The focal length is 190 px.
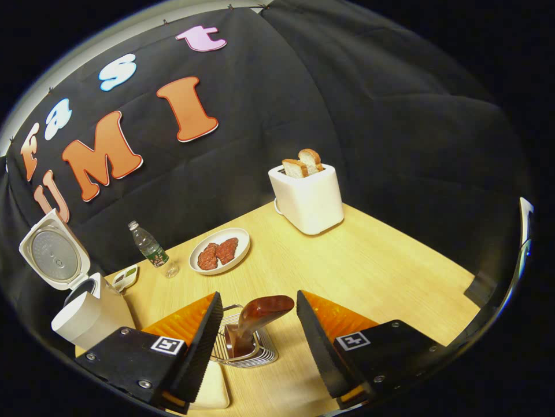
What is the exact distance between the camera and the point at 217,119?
61.2 cm

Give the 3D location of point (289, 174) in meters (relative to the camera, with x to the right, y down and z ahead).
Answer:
(0.033, -0.101, 0.482)

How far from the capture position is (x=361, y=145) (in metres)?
0.672

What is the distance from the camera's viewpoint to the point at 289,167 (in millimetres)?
453

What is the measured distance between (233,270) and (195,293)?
0.122 metres

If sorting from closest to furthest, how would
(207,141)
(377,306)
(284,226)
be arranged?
(377,306) < (284,226) < (207,141)

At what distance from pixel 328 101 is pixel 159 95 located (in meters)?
0.697

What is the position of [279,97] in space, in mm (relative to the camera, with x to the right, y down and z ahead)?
(26, -530, 649)

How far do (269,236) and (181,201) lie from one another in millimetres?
410

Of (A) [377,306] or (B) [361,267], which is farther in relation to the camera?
(B) [361,267]

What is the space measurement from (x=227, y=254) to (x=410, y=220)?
2.361ft

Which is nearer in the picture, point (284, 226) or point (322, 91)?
point (284, 226)

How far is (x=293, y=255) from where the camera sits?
0.430m

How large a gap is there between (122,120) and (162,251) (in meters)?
0.608

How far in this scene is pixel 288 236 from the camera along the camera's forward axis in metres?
0.510

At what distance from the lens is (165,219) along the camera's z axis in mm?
676

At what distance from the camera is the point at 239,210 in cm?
78.7

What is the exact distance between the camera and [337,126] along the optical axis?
0.718 meters

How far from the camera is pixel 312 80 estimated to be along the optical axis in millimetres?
649

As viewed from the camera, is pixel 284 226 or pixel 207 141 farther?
pixel 207 141

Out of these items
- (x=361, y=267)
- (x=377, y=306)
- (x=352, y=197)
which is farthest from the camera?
(x=352, y=197)

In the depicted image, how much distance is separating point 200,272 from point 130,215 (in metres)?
0.481

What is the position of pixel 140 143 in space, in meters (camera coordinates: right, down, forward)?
(-0.514, -0.294, 0.527)
